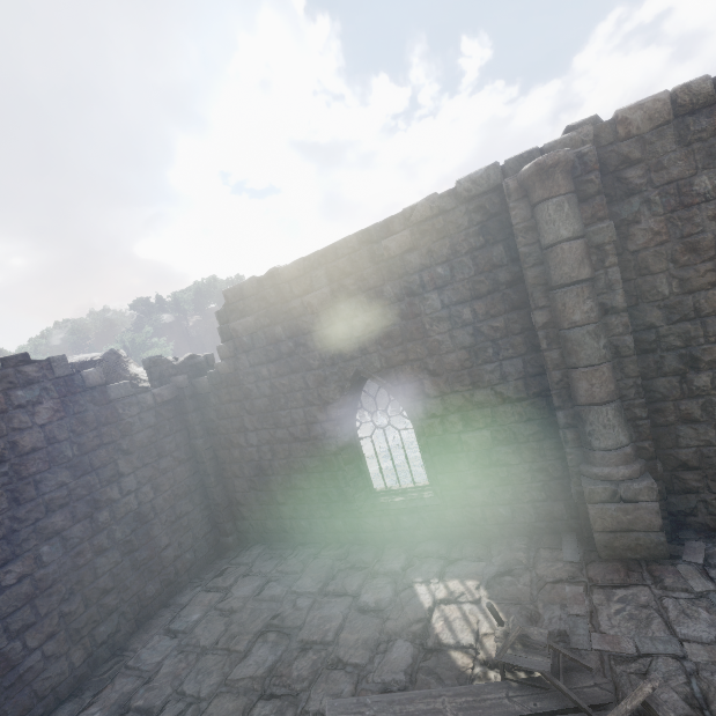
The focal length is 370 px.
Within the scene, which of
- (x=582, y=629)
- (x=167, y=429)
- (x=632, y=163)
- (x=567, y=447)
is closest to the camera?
(x=582, y=629)

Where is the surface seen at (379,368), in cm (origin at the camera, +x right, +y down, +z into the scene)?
(47, 23, 785)

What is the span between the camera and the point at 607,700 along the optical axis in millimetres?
4234

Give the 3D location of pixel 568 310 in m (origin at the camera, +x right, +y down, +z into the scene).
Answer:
(3.33, -0.75, 5.82)

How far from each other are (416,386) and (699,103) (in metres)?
5.95

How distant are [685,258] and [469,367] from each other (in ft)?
12.0

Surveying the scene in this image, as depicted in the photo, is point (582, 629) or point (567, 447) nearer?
point (582, 629)

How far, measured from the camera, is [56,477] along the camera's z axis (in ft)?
24.5

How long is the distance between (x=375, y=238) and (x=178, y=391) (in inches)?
266

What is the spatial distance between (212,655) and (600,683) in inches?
252

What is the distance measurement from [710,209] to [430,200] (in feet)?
13.5

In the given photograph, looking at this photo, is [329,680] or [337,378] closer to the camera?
[329,680]

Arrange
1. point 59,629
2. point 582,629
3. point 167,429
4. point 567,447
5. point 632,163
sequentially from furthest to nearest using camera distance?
point 167,429
point 59,629
point 567,447
point 632,163
point 582,629

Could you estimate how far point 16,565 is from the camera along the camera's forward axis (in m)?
6.69

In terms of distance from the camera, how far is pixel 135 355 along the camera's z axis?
193ft

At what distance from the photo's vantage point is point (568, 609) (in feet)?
18.1

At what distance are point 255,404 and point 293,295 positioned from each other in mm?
3083

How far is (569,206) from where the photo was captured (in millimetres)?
5513

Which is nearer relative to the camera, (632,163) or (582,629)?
(582,629)

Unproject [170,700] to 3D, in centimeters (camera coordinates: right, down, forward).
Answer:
(-314, 574, 618)

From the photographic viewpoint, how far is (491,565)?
694 cm

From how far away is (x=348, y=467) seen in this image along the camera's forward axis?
871 centimetres

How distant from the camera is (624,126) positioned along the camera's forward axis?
5434mm
